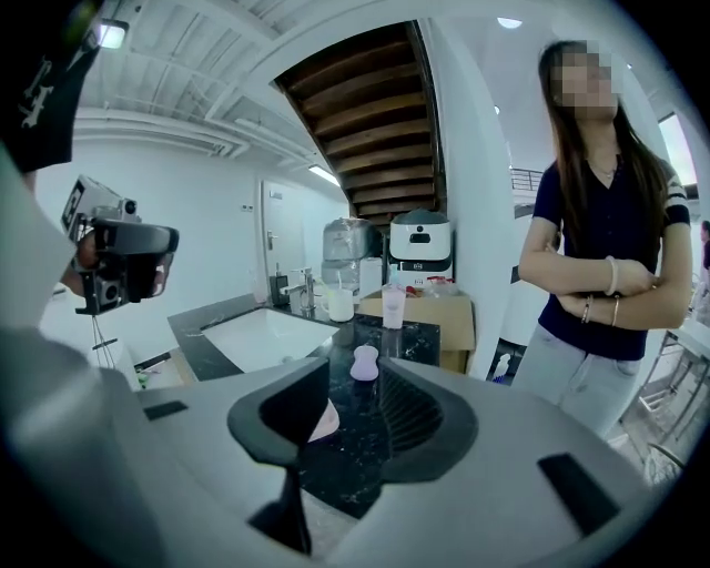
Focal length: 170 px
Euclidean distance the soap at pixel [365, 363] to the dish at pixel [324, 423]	0.15m
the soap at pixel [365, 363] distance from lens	0.32m
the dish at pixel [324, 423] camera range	0.19m
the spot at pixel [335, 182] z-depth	3.36m
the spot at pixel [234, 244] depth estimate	2.14m
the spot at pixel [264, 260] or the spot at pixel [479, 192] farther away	the spot at pixel [264, 260]
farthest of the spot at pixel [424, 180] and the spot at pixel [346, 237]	the spot at pixel [424, 180]
